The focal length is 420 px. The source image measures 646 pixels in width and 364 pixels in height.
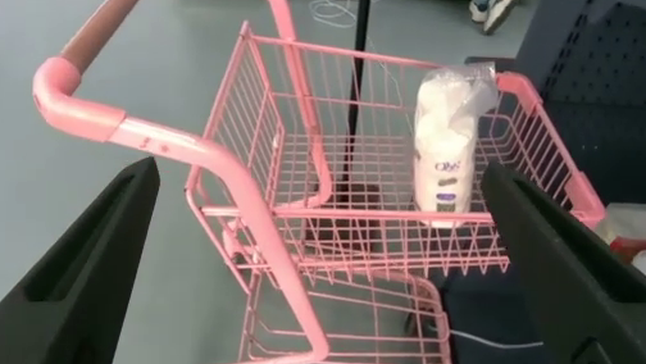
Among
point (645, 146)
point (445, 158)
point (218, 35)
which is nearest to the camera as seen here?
point (445, 158)

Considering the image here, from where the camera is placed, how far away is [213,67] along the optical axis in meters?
2.00

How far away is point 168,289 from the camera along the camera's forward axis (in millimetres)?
1153

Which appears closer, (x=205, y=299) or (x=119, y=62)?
(x=205, y=299)

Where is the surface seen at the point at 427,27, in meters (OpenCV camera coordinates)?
(0.582, -0.864, 2.417)

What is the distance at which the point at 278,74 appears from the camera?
200.3 cm

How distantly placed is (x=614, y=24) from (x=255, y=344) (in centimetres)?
94.1

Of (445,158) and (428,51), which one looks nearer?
(445,158)

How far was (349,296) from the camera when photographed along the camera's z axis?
45.06 inches

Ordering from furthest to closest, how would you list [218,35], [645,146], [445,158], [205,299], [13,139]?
[218,35] > [13,139] > [205,299] > [645,146] > [445,158]

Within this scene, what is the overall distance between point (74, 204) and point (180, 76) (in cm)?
80.9

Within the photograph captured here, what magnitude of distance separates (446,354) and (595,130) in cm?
56.4

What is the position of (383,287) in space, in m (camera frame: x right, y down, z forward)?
(0.168, 0.295, 1.175)

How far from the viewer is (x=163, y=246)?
124.3cm

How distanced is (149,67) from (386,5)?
56.19 inches

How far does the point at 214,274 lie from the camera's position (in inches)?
46.76

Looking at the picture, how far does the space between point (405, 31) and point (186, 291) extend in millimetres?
1882

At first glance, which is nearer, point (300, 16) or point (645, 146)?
point (645, 146)

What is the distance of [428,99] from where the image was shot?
581 millimetres

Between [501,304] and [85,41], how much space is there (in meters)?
1.06

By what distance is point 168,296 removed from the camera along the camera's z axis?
1139 millimetres

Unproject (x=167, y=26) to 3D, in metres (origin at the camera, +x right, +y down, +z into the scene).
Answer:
(-0.838, -0.838, 2.217)

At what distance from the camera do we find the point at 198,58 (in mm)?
2036
